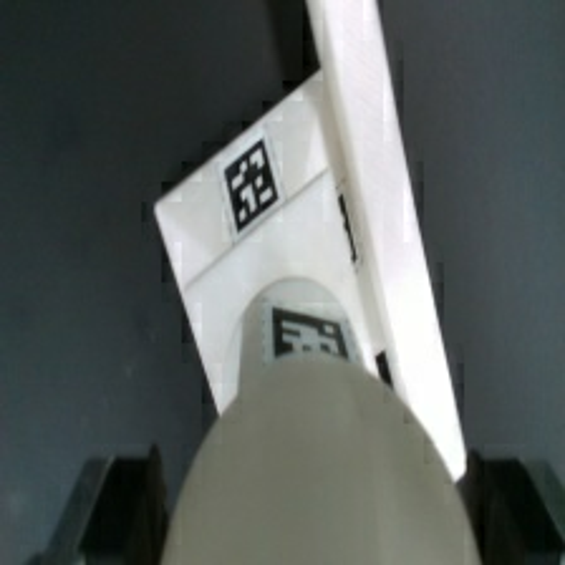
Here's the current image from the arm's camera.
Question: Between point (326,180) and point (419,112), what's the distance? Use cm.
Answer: About 8.7 cm.

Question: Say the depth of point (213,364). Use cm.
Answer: It's about 14.1 cm away.

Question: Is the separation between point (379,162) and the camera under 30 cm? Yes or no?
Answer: yes

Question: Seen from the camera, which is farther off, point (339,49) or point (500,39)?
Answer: Probably point (500,39).

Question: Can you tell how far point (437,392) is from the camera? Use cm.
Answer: Depth: 18.9 cm.

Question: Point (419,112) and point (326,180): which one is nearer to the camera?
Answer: That's point (326,180).

